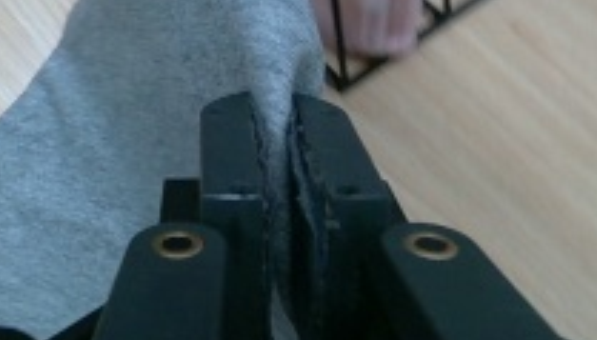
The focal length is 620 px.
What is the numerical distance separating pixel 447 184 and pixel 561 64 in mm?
86

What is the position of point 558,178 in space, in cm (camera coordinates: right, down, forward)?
(10.2, 0.2, 26.5)

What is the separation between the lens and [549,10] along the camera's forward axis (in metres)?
0.304

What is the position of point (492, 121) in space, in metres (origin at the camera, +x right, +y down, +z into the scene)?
(0.080, -0.021, 0.272)

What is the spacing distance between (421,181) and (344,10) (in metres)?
0.074

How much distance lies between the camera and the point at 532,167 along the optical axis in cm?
26.6

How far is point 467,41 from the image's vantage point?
0.947ft

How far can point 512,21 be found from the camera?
0.298 m

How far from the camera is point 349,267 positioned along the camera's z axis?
79 mm

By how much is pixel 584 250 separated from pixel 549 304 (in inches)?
1.07

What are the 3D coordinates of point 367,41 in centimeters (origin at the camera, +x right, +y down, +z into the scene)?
(2.8, -5.3, 25.9)

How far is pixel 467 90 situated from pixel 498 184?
0.044 m

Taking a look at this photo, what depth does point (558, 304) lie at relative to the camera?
243 millimetres

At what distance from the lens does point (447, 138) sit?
10.44 inches

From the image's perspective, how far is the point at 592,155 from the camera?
0.272 m

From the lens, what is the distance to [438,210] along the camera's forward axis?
0.251 metres
